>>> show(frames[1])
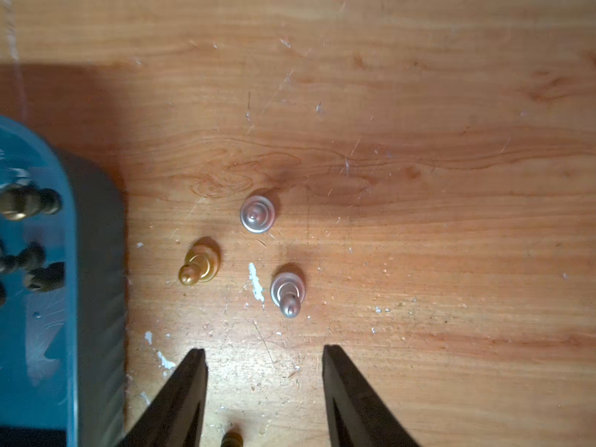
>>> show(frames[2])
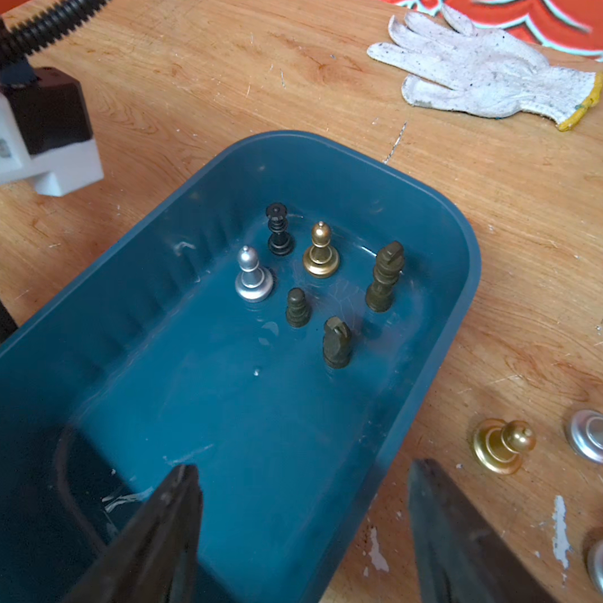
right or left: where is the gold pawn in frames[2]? right
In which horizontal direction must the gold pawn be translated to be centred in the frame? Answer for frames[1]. right
